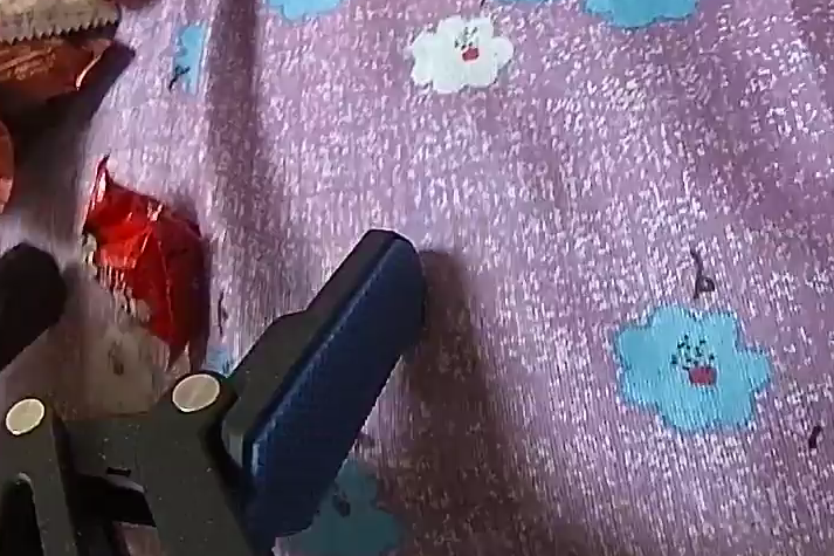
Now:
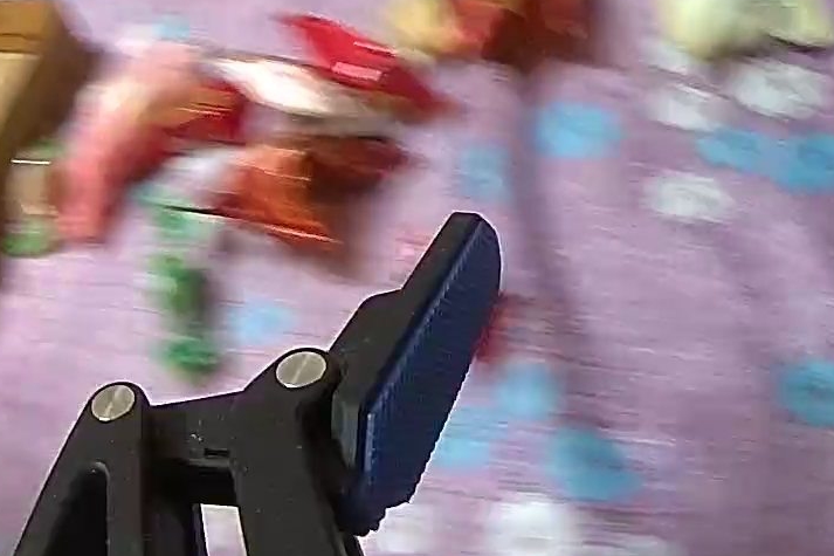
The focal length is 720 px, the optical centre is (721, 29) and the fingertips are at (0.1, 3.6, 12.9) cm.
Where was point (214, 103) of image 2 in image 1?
out of view
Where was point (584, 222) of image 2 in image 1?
[317, 113]
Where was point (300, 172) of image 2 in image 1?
out of view
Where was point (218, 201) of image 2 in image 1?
out of view
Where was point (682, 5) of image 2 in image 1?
out of view
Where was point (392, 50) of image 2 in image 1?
out of view
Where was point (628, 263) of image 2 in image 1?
[376, 170]
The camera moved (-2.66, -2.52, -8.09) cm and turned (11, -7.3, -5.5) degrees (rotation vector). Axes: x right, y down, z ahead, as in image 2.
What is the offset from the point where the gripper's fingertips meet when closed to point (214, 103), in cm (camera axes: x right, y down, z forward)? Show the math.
Same point in image 1: out of view, so can't triangulate
Estimated depth ≈ 23.6 cm
Right of the camera ≈ -20.4 cm
Down from the camera ≈ 3.0 cm
From the fingertips = (right, down, depth) - fingertips = (-20.4, 3.0, 23.6) - (0.1, 3.6, 12.9) = (-20.5, -0.6, 10.7) cm
Between the fingers? no
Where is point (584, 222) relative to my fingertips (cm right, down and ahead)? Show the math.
Same point in image 1: (317, 113)
Lens distortion: too large to triangulate
Estimated depth ≈ 21.3 cm
Right of the camera ≈ -4.2 cm
Down from the camera ≈ 5.9 cm
From the fingertips = (right, down, depth) - fingertips = (-4.2, 5.9, 21.3) - (0.1, 3.6, 12.9) = (-4.3, 2.3, 8.4) cm
Between the fingers? no
